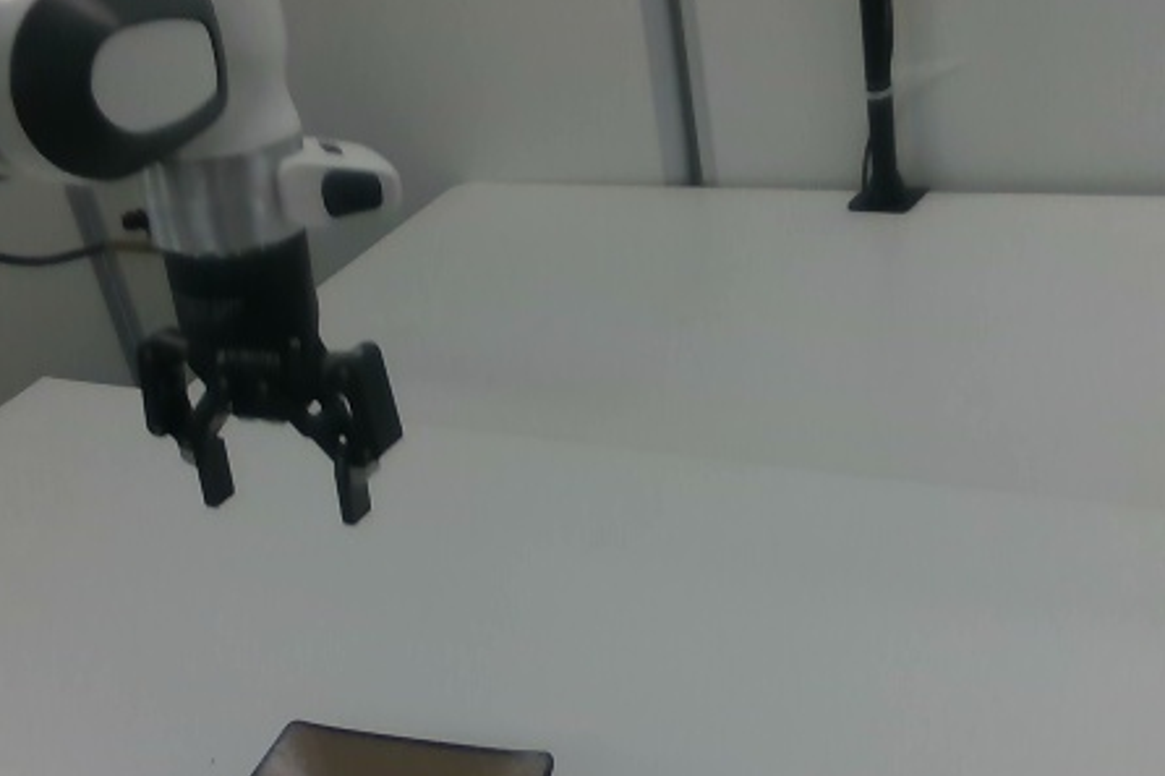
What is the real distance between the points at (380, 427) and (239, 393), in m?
0.08
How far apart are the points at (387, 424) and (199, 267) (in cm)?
13.0
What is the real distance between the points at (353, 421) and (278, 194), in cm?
12.6
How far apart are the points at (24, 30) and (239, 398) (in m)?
0.25
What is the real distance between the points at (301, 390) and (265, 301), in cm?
5.7
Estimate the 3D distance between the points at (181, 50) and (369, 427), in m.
0.22
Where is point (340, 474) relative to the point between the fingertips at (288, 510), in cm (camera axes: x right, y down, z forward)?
3.6, -2.0, -4.3
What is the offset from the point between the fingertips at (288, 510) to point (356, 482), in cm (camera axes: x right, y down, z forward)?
4.4, -1.5, -4.0
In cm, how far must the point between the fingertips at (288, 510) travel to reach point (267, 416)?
6.7
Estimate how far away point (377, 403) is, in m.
0.85
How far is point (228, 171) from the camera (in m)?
0.77
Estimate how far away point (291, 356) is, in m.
0.84
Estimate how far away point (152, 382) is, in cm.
88.9
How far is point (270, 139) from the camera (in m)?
0.79
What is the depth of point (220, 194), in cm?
77.8
